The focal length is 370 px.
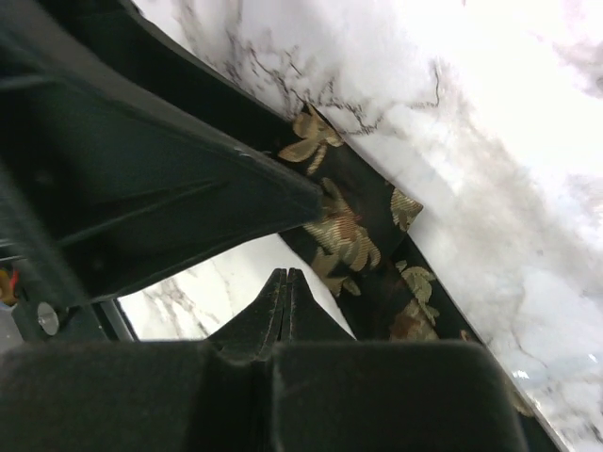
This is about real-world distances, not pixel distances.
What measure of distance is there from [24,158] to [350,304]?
0.423 feet

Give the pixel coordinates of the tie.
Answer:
[350, 235]

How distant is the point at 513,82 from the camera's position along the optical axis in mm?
131

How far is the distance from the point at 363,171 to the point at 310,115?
0.123 ft

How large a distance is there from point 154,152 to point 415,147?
10.1 cm

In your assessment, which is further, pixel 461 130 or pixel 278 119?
pixel 278 119

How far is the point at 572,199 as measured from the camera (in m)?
0.128

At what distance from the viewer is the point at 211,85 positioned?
0.150 meters

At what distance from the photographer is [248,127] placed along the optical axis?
0.164 m

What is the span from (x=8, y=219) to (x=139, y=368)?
8.1cm

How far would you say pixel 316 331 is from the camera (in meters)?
0.084

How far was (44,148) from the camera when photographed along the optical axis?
9.3 cm

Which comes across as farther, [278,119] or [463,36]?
[278,119]

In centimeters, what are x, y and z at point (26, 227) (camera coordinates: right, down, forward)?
(-6.8, 0.0, 9.0)

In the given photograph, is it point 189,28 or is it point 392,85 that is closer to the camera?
point 392,85

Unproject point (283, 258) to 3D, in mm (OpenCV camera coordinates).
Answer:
(-11, 16, 194)

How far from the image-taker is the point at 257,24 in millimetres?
178

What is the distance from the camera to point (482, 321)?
0.492 ft
